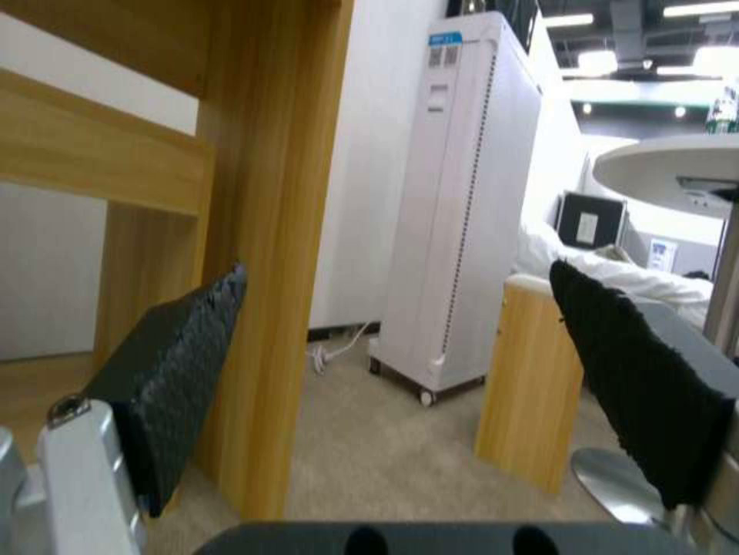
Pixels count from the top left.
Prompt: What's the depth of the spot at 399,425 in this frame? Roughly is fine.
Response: 1.12 m.

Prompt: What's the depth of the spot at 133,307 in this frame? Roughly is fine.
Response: 0.72 m.

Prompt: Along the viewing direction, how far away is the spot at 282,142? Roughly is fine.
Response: 0.62 m.

